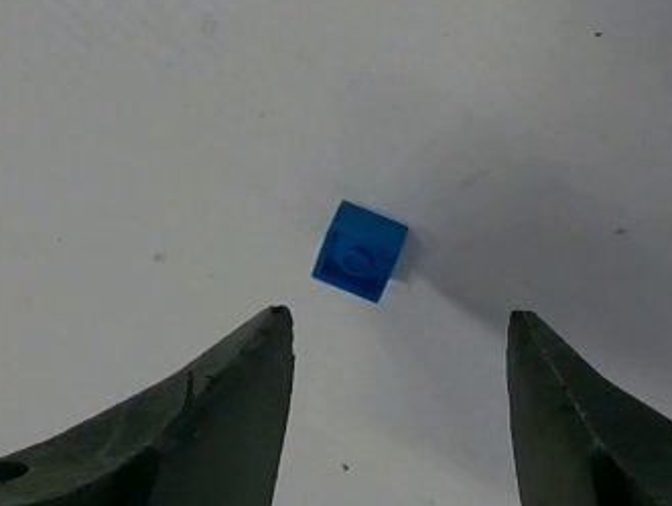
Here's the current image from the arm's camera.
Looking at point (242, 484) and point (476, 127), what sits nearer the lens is point (242, 484).
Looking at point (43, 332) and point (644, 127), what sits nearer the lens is point (644, 127).
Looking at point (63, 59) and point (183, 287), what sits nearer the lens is point (63, 59).
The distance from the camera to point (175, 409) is 99 millimeters.
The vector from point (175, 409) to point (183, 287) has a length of 102 millimeters.
